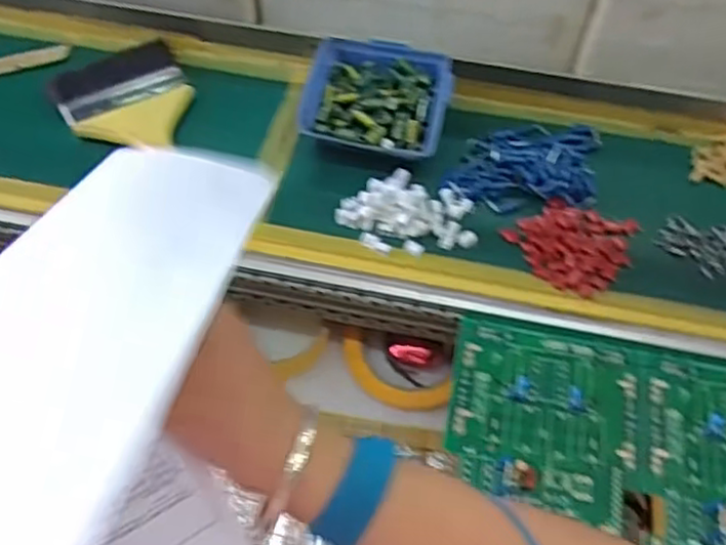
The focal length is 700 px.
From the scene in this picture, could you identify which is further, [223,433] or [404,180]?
[404,180]

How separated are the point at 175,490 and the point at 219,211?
0.402 ft

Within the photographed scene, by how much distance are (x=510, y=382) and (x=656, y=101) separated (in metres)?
0.283

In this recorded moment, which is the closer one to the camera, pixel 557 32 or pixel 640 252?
pixel 640 252

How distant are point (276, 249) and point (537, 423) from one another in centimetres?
20.3

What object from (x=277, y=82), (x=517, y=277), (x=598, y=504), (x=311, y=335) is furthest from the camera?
(x=277, y=82)

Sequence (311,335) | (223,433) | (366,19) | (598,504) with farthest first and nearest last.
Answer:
(366,19) > (311,335) > (598,504) > (223,433)

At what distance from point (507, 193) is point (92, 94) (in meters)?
0.326

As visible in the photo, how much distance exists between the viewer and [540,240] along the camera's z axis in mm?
489

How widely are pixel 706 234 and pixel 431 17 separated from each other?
30.4 cm

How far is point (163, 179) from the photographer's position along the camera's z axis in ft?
0.837

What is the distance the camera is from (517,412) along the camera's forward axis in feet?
1.449

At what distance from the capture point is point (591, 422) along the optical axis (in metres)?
0.437

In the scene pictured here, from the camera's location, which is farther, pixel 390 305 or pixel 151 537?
pixel 390 305

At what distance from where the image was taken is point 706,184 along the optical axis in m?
0.530

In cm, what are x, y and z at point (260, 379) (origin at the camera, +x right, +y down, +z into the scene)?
(-4.1, 4.3, 28.4)

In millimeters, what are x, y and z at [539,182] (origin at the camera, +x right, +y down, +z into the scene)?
(127, -65, 506)

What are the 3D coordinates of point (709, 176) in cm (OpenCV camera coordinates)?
(26.2, -7.2, 53.1)

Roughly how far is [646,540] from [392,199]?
0.266 m

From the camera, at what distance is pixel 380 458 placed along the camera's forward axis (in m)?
0.292

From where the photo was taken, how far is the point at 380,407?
52.1 cm

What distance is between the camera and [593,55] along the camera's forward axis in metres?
0.625

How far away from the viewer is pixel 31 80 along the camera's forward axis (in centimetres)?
57.5
